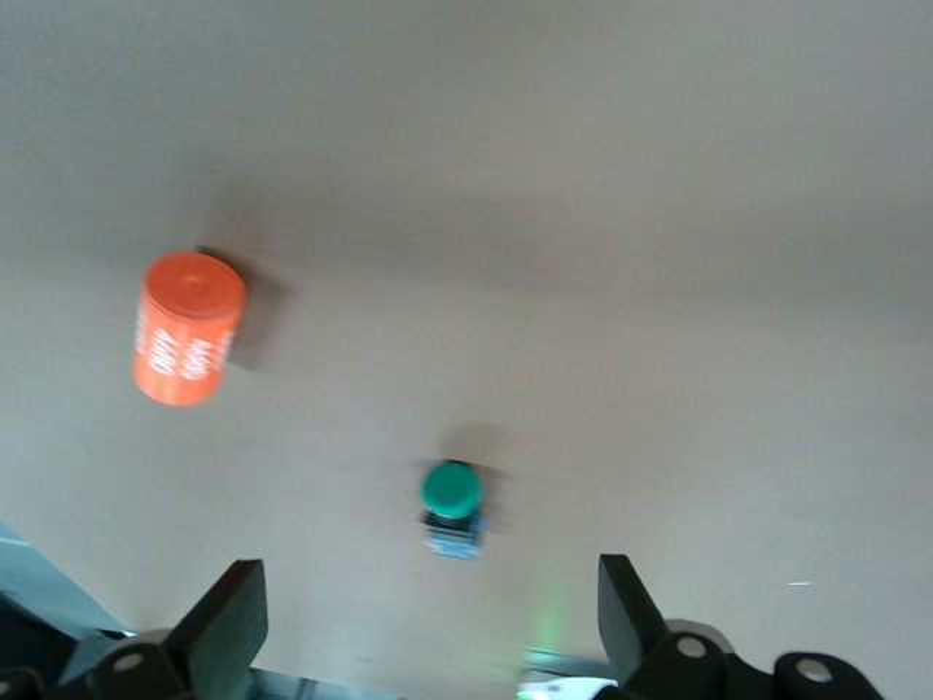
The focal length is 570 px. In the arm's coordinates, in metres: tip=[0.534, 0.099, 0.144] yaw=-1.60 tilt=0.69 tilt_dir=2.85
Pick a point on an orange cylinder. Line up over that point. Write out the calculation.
Orange cylinder: pixel (187, 328)
Where the gripper would land: (512, 278)
Offset right in the image: about -0.154 m
Offset up in the image: about -0.018 m
Image right, in the arm's axes = (cos(yaw), sin(yaw)) = (cos(-1.60), sin(-1.60)) = (-0.029, -1.000)
Image up, in the arm's axes = (-sin(yaw), cos(yaw)) = (1.000, -0.029)
Move = offset right * image right + offset up * image up = -0.154 * (-0.029, -1.000) + (-0.018) * (1.000, -0.029) = (-0.014, 0.155) m
Goal = tip + move = (0.534, 0.099) + (-0.014, 0.155) = (0.520, 0.254) m
Length of the move = sqrt((-0.014)^2 + 0.155^2) = 0.156 m
Lined up to begin with (within 0.02 m)? 0.156 >= 0.02, so no
